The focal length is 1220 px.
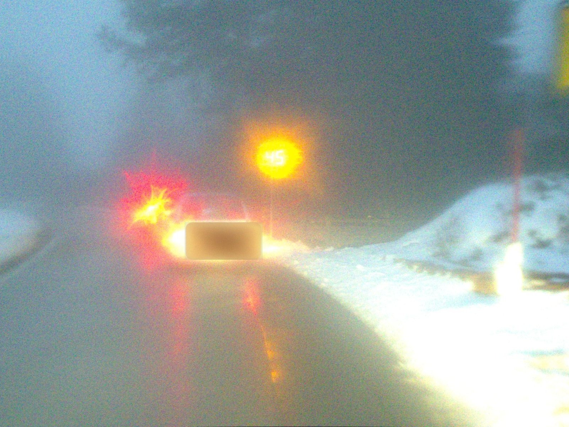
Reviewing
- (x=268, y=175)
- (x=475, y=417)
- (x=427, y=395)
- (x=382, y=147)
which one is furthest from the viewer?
(x=268, y=175)

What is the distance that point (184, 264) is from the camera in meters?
21.2

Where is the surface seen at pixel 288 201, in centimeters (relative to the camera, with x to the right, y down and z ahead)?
(12, -33, 3447)

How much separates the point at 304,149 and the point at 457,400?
76.1 feet

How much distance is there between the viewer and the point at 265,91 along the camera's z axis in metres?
36.0

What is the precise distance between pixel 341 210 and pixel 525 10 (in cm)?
1876

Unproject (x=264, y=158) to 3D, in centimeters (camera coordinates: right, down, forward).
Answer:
(-57, -158, 3506)

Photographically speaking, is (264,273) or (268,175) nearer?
(264,273)

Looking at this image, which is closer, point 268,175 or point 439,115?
point 439,115

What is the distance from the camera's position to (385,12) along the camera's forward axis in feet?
90.4

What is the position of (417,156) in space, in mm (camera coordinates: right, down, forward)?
(2965, -1267, 27087)

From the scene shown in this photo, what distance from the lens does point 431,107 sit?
26.8 meters

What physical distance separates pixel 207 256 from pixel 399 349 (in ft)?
33.4

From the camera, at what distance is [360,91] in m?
27.9

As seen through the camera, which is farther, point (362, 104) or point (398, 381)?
point (362, 104)

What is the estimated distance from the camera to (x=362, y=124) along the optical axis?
2622 cm

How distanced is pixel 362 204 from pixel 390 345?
1502 centimetres

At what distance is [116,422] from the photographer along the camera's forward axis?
8.09 meters

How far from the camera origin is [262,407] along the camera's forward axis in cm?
847

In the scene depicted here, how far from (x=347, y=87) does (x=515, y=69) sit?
17.2 meters

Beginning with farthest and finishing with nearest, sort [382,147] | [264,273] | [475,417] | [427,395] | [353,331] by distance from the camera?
[382,147] → [264,273] → [353,331] → [427,395] → [475,417]

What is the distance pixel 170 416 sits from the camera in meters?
8.17

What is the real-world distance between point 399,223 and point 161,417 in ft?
62.9
